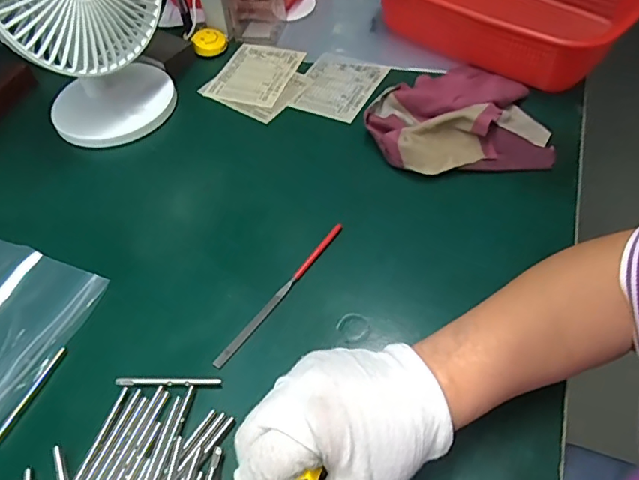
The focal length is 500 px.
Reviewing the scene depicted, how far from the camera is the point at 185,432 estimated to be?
343 mm

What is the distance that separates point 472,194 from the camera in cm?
46.3

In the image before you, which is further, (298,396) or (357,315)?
(357,315)

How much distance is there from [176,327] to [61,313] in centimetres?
9.6

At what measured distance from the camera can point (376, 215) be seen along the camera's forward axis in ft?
1.501

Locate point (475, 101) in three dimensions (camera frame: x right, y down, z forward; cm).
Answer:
(15.2, -13.5, 49.0)

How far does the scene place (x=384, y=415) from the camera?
0.250 meters

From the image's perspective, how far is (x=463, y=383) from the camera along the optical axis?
27.7 cm

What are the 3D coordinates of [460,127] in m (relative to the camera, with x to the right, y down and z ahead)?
(0.133, -0.106, 0.475)

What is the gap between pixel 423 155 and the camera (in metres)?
0.472

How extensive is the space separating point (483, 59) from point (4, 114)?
544mm

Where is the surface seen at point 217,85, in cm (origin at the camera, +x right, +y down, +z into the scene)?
(-12.1, -18.3, 59.8)

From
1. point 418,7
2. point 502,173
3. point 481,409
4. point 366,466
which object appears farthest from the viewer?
point 418,7

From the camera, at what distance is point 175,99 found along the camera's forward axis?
581 millimetres

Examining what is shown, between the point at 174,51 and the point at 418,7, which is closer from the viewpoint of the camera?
the point at 418,7

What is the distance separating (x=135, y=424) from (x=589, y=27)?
0.660m

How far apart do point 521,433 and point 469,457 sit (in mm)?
38

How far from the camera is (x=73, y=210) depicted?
47.8 cm

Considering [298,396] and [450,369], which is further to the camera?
[450,369]

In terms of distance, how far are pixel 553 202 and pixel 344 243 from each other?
0.636 feet

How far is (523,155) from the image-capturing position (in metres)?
0.478

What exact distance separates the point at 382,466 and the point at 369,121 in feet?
1.143

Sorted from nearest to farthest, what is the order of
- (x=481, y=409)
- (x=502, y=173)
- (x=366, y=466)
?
1. (x=366, y=466)
2. (x=481, y=409)
3. (x=502, y=173)
